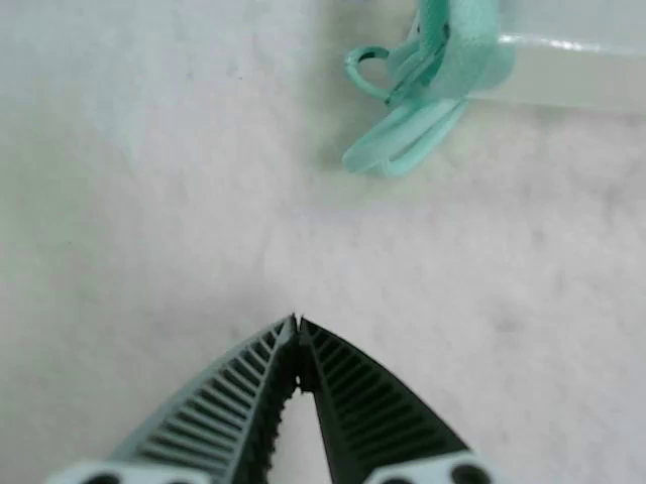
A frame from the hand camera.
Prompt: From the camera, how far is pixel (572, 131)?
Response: It's about 18.1 cm away.

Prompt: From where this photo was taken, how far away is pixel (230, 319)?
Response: Looks like 17.8 cm.

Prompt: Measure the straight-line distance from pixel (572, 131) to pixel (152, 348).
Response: It comes to 18.6 cm.

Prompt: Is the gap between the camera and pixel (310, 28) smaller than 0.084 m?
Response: No

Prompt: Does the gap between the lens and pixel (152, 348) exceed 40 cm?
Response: No

